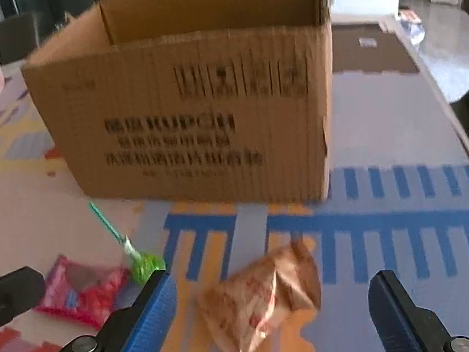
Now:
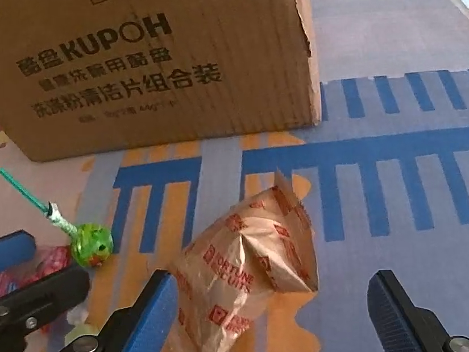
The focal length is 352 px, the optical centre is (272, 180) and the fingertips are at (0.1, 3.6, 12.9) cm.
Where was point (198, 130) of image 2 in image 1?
[235, 195]
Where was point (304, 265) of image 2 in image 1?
[312, 295]
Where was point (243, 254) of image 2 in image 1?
[275, 283]
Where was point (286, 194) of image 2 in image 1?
[301, 249]
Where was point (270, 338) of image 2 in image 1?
[282, 342]
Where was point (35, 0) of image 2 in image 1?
[135, 82]
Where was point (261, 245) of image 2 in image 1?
[287, 278]
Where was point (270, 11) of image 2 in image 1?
[305, 127]
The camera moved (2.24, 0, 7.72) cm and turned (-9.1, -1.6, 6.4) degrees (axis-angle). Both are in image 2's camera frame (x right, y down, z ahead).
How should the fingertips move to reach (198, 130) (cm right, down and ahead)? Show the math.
In image 1: (235, 195)
Lens distortion: small
Without the rotation = (235, 195) rotated by (9.1, 1.6, -6.4) degrees = (244, 143)
Parallax in x = 244 - 198 = 46 px
Pixels from centre = 244 - 272 = -28 px
Depth = (focal length × move right - pixels from centre × move ahead) / parallax = (352 × 2.24 - (-28) × 7.72) / 46 = (788.48 - (-216.16)) / 46 = 1004.64 / 46 = 21.8 cm
Right of the camera = (x - centre x) × depth / focal length = (198 - 272) × 21.8 / 352 = -4.6 cm
Down from the camera = (y - centre y) × depth / focal length = (130 - 180) × 21.8 / 352 = -3.1 cm
From the fingertips = (right, down, depth) - fingertips = (-4.6, -3.1, 21.8) - (0.1, 3.6, 12.9) = (-4.7, -6.7, 8.9) cm
Between the fingers? no
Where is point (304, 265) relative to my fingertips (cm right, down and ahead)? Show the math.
In image 1: (312, 295)
Lens distortion: too large to triangulate
Depth by eye ≈ 12.0 cm
Right of the camera = (x - centre x) × depth / focal length = (304 - 272) × 12.0 / 352 = 1.1 cm
Down from the camera = (y - centre y) × depth / focal length = (265 - 180) × 12.0 / 352 = 2.9 cm
From the fingertips = (right, down, depth) - fingertips = (1.1, 2.9, 12.0) - (0.1, 3.6, 12.9) = (1.0, -0.7, -0.9) cm
Between the fingers? yes
